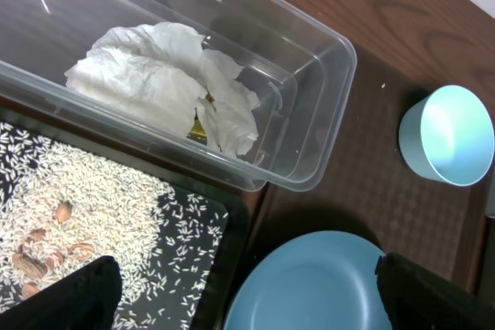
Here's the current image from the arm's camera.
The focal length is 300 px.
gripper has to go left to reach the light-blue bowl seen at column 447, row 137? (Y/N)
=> N
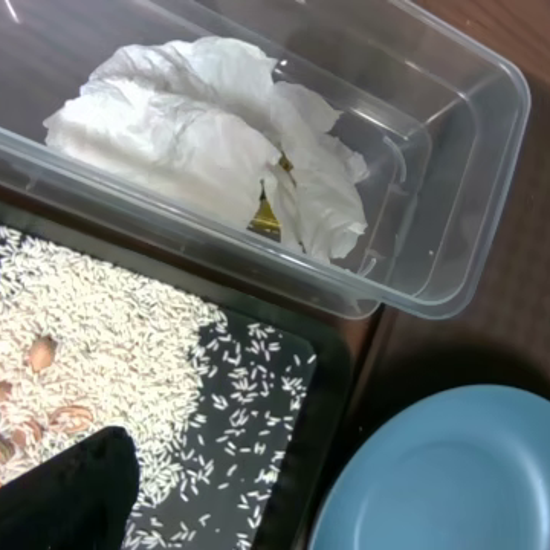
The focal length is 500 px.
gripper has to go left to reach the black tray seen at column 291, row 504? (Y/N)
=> Y
